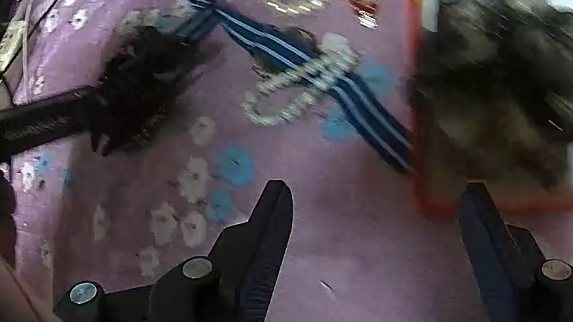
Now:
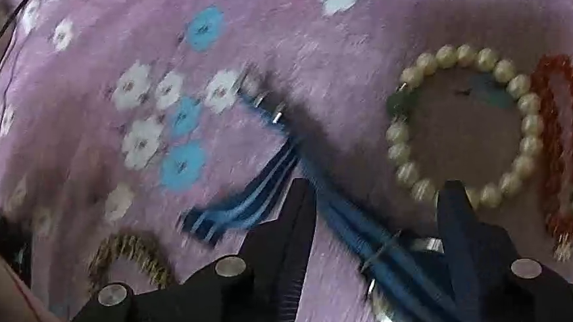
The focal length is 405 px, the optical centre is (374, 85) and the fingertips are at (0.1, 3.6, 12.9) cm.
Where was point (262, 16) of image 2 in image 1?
out of view
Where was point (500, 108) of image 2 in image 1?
out of view
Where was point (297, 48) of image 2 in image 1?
out of view
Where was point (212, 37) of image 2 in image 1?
out of view
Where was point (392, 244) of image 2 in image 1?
[265, 33]
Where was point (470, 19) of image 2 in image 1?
out of view
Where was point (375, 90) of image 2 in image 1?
out of view
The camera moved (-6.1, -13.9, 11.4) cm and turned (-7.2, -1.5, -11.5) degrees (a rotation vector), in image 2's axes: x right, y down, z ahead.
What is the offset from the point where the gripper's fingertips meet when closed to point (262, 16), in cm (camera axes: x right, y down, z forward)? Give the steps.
In image 1: out of view, so can't triangulate
Estimated depth: about 20.1 cm
Right of the camera: about -5.8 cm
Down from the camera: about -3.6 cm
Offset = (right, down, depth) - fingertips = (-5.8, -3.6, 20.1) - (0.1, 3.6, 12.9) = (-5.9, -7.2, 7.2) cm
Would closing now pinch that exact spot? no
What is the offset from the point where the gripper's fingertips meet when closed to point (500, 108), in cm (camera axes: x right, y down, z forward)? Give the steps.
In image 1: out of view, so can't triangulate
Estimated depth: about 16.6 cm
Right of the camera = (x - centre x) * depth / focal length = (500 - 374) * 16.6 / 405 = 5.2 cm
Down from the camera = (y - centre y) * depth / focal length = (108 - 85) * 16.6 / 405 = 0.9 cm
Offset = (right, down, depth) - fingertips = (5.2, 0.9, 16.6) - (0.1, 3.6, 12.9) = (5.1, -2.7, 3.7) cm
Would closing now pinch that exact spot? no
